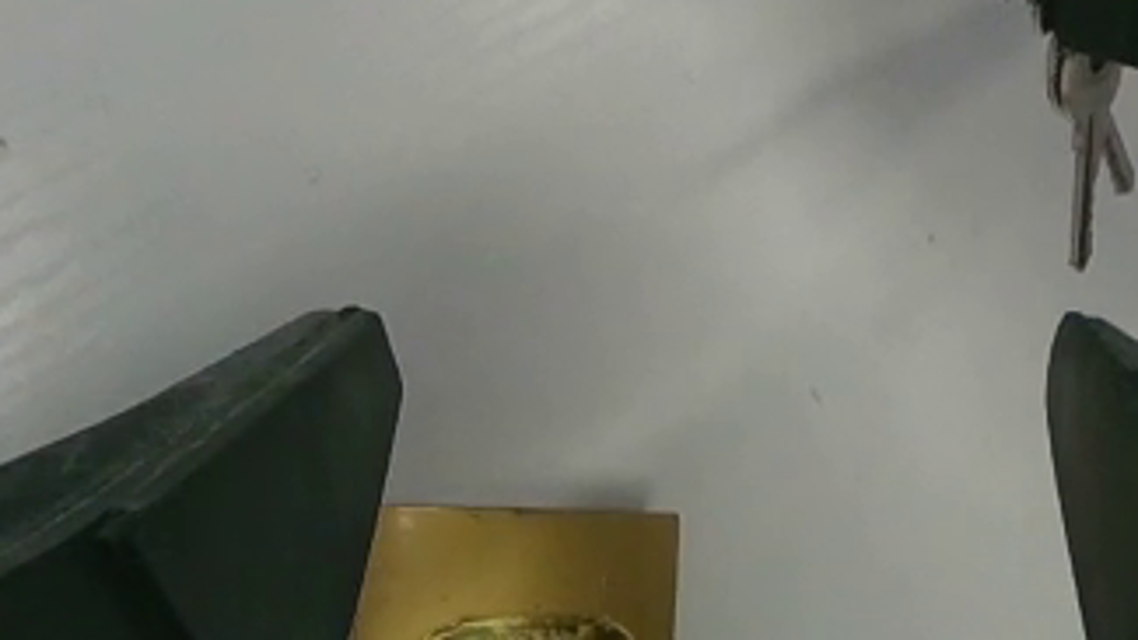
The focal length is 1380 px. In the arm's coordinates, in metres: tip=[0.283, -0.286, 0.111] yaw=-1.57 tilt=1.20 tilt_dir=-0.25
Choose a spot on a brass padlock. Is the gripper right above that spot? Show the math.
Brass padlock: at (512, 634)
Going straight down, the gripper lands at: (415, 396)
Error right in the image ≈ 0.014 m
Error up in the image ≈ -0.039 m
Image right, in the arm's axes = (cos(yaw), sin(yaw)) = (cos(-1.57), sin(-1.57)) = (0.001, -1.000)
Image up, in the arm's axes = (-sin(yaw), cos(yaw)) = (1.000, 0.001)
Move = error right · image right + error up · image up = 0.014 · (0.001, -1.000) + (-0.039) · (1.000, 0.001) = (-0.039, -0.014) m
Target = tip + move = (0.283, -0.286) + (-0.039, -0.014) = (0.244, -0.300) m
Length of the move = √((-0.039)² + (-0.014)²) = 0.041 m
Lined up (within 0.02 m)? 0.041 ≥ 0.02, so no
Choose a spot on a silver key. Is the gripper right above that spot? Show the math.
Silver key: at (1080, 85)
Going straight down, the gripper lands at: (415, 396)
Error right in the image ≈ 0.080 m
Error up in the image ≈ 0.049 m
Image right, in the arm's axes = (cos(yaw), sin(yaw)) = (cos(-1.57), sin(-1.57)) = (0.001, -1.000)
Image up, in the arm's axes = (-sin(yaw), cos(yaw)) = (1.000, 0.001)
Move = error right · image right + error up · image up = 0.080 · (0.001, -1.000) + 0.049 · (1.000, 0.001) = (0.049, -0.080) m
Target = tip + move = (0.283, -0.286) + (0.049, -0.080) = (0.332, -0.366) m
Length of the move = √(0.049² + (-0.080)²) = 0.094 m
Lined up (within 0.02 m)? 0.094 ≥ 0.02, so no
